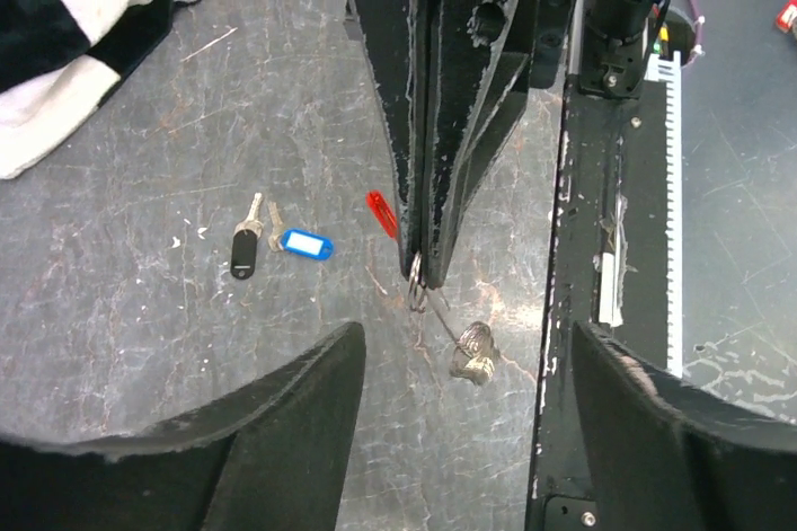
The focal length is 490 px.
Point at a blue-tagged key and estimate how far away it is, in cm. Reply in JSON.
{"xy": [303, 242], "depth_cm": 45.4}
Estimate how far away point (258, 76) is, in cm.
51.4
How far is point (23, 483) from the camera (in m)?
0.037
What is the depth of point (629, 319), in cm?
45.7
